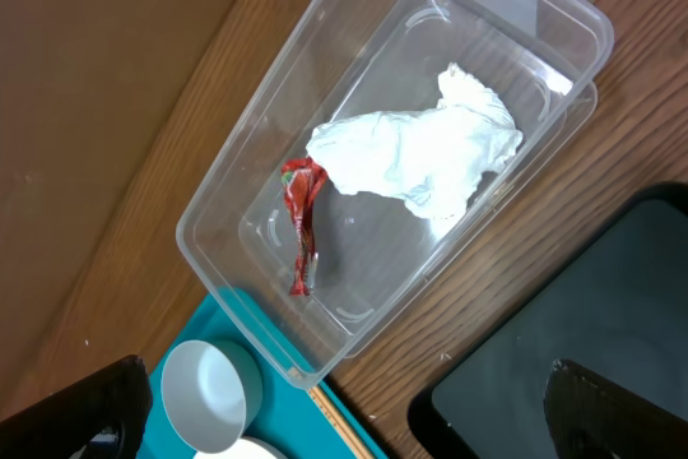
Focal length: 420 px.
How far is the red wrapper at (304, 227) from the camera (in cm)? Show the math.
Real span ≈ 13.1 cm
Edges: (304, 158), (304, 295)
Span in the image = 295 - 158 = 137 px
Depth = focal length · real span / span in the image = 420 · 13.1 / 137 = 40.2 cm
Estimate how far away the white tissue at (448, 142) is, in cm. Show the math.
Real span ≈ 15.9 cm
Edges: (341, 193), (510, 114)
Span in the image = √((510 - 341)² + (193 - 114)²) = 187 px
Depth = focal length · real span / span in the image = 420 · 15.9 / 187 = 35.7 cm
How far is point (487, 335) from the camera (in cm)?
35.1
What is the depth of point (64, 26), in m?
0.366
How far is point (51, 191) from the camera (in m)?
0.478
